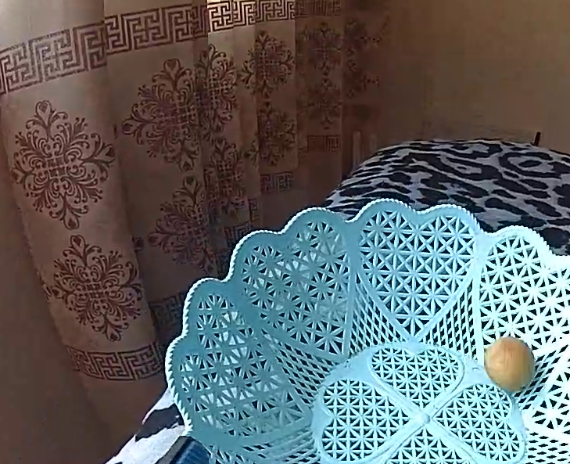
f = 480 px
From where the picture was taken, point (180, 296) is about 70 centimeters away.
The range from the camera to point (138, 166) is 61 centimeters.
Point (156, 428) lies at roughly 22 centimeters from the camera.
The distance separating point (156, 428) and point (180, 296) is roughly 49 centimeters.
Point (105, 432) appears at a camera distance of 70 centimeters.
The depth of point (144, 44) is 56 centimeters.
